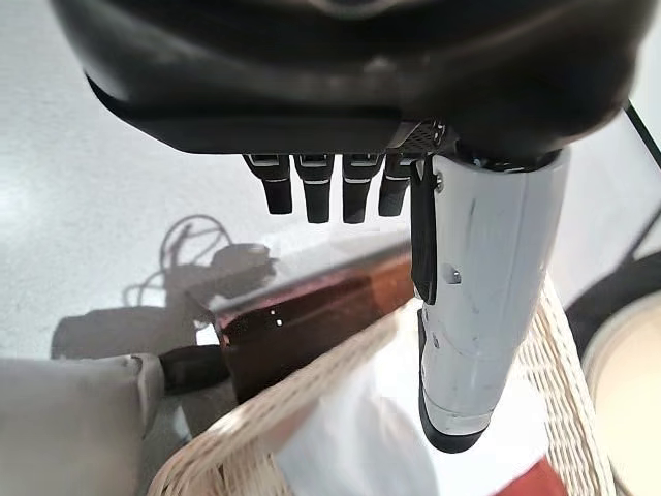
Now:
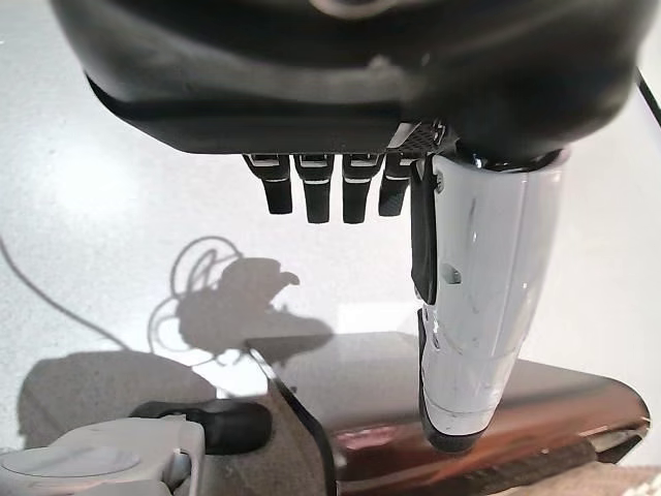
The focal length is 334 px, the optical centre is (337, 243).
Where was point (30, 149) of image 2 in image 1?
out of view
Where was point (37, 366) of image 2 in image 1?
out of view
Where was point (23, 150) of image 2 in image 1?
out of view
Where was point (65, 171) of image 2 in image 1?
out of view
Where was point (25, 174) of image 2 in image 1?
out of view
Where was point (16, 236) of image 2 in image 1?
out of view
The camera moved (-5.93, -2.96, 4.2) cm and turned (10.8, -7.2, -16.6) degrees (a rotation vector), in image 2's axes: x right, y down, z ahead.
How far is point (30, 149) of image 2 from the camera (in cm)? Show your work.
Same point in image 1: out of view, so can't triangulate
Depth: about 45.2 cm
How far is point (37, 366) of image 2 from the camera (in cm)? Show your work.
Same point in image 1: out of view, so can't triangulate
Depth: about 39.6 cm
